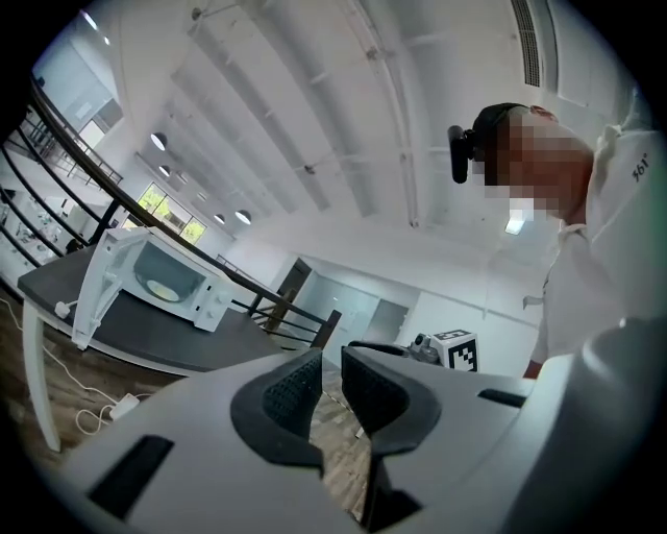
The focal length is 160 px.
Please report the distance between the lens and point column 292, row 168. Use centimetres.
Approximately 348.4 centimetres.
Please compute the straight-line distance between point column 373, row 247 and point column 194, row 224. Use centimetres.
Approximately 742.6 centimetres.
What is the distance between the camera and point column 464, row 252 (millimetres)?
Approximately 2340 millimetres.
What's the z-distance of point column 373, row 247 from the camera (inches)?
Approximately 128.9 inches.
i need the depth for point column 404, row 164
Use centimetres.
Approximately 198.9 centimetres.
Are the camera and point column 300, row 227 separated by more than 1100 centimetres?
Nope.
